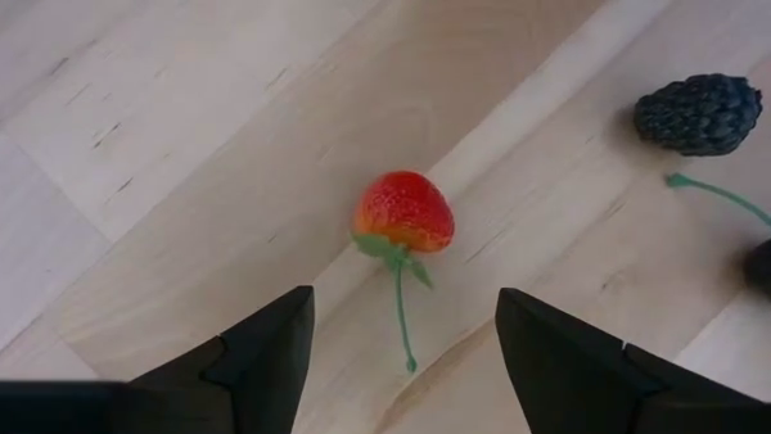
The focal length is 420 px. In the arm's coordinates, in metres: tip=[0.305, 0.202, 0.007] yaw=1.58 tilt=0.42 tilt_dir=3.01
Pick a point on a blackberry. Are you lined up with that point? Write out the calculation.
Blackberry: pixel (702, 114)
Spot straight below the gripper: (395, 303)
Offset right in the image ≈ 0.081 m
Offset up in the image ≈ 0.051 m
Image right, in the arm's axes = (cos(yaw), sin(yaw)) = (cos(1.58), sin(1.58)) = (-0.009, 1.000)
Image up, in the arm's axes = (-sin(yaw), cos(yaw)) = (-1.000, -0.009)
Move = offset right × image right + offset up × image up = 0.081 × (-0.009, 1.000) + 0.051 × (-1.000, -0.009) = (-0.052, 0.081) m
New position = tip + move = (0.305, 0.202) + (-0.052, 0.081) = (0.253, 0.283) m
Distance to move = √((-0.052)² + 0.081²) = 0.096 m
Lined up (within 0.02 m)? 0.096 ≥ 0.02, so no
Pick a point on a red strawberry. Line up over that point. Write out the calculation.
Red strawberry: pixel (406, 211)
Spot straight below the gripper: (395, 303)
Offset right in the image ≈ 0.000 m
Offset up in the image ≈ 0.024 m
Image right, in the arm's axes = (cos(yaw), sin(yaw)) = (cos(1.58), sin(1.58)) = (-0.009, 1.000)
Image up, in the arm's axes = (-sin(yaw), cos(yaw)) = (-1.000, -0.009)
Move = offset right × image right + offset up × image up = 0.000 × (-0.009, 1.000) + 0.024 × (-1.000, -0.009) = (-0.024, 0.000) m
New position = tip + move = (0.305, 0.202) + (-0.024, 0.000) = (0.281, 0.202) m
Distance to move = √((-0.024)² + 0.000²) = 0.024 m
Lined up to begin with (within 0.02 m)? 0.024 ≥ 0.02, so no
